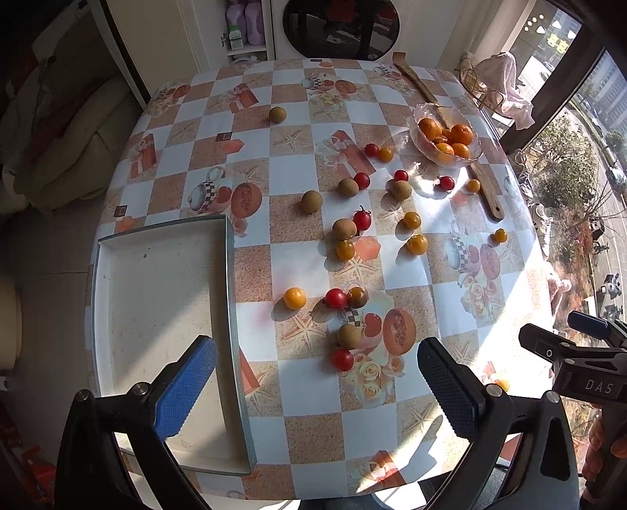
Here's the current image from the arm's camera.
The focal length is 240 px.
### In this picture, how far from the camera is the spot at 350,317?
26.0 cm

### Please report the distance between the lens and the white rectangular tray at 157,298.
25.2 cm

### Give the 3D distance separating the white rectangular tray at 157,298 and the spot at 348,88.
46.8 cm

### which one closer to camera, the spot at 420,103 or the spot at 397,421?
the spot at 397,421

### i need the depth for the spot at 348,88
36.1 cm

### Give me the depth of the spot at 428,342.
9.5 cm

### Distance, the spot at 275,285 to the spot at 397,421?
21.4 cm

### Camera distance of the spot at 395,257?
27.8 cm

